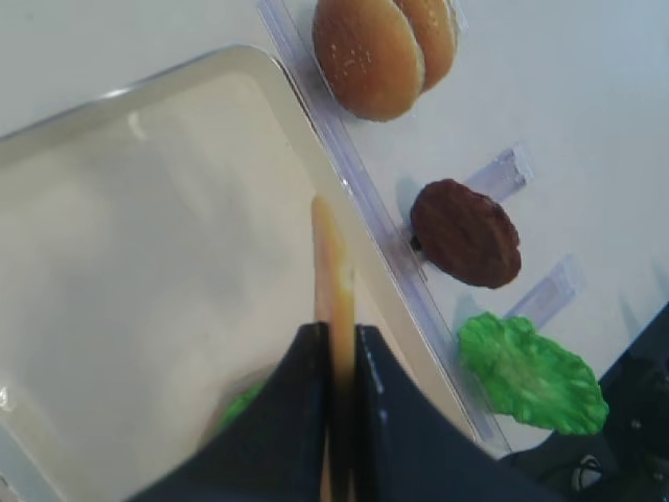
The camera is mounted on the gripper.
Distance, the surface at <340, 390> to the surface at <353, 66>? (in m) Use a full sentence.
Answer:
The surface at <353, 66> lies at a distance from the surface at <340, 390> of about 0.253 meters.
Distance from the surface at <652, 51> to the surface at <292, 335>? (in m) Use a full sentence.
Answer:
A string stretched from the surface at <292, 335> to the surface at <652, 51> would measure 0.496 meters.
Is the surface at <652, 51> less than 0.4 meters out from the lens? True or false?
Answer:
false
